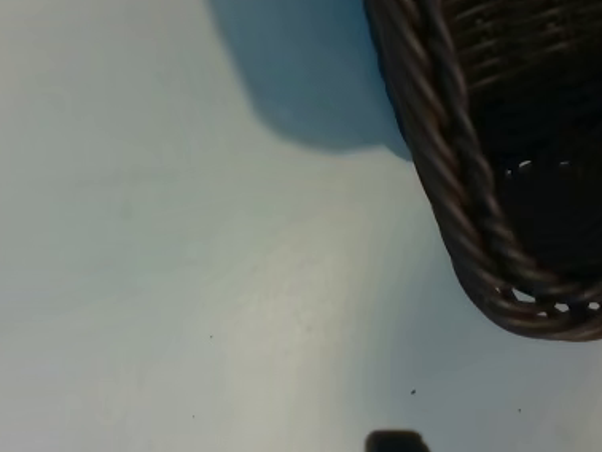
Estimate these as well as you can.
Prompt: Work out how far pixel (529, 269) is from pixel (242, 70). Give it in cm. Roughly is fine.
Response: 10 centimeters.

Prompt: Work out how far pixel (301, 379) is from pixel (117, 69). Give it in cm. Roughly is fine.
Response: 12 centimeters.

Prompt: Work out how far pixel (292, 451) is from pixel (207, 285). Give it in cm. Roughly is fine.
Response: 7 centimeters.

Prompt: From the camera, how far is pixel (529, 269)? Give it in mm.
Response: 203 millimeters.

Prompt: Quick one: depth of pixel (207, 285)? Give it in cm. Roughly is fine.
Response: 27 centimeters.

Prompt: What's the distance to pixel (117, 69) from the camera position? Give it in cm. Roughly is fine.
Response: 24 centimeters.

